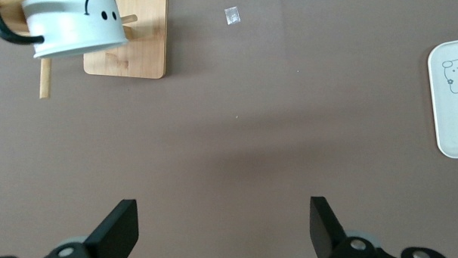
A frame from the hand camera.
> Using a camera frame where z increases straight out from the lens, is the z value of the cup located at column 72, row 8 smaller than that of the tiny pale scrap located at column 233, row 15?
(A) no (B) yes
(B)
> Would pushing the cup located at column 72, row 8 away from the tiny pale scrap located at column 233, row 15 send it rightward in this image?
(A) no (B) yes
(A)
> If the image were rotated 180 degrees, which side of the tiny pale scrap located at column 233, row 15 would the cup located at column 72, row 8 be on, left or right?
(A) left (B) right
(B)
